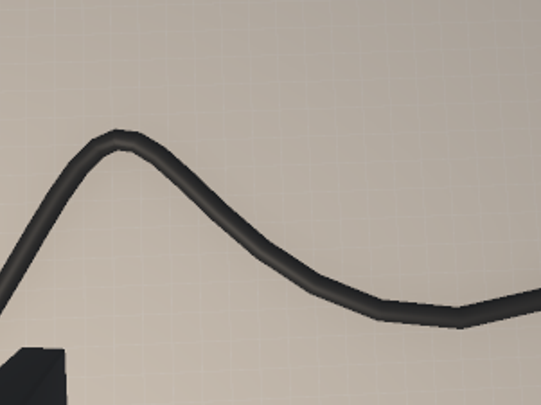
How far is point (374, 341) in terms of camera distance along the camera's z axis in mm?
217

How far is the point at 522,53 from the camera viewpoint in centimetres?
21.9

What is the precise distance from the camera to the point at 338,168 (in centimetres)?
21.9

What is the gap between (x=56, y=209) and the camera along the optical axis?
213mm

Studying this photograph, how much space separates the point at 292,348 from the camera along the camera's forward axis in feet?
0.71

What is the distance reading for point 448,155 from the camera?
219 millimetres

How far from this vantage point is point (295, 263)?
21.2 cm
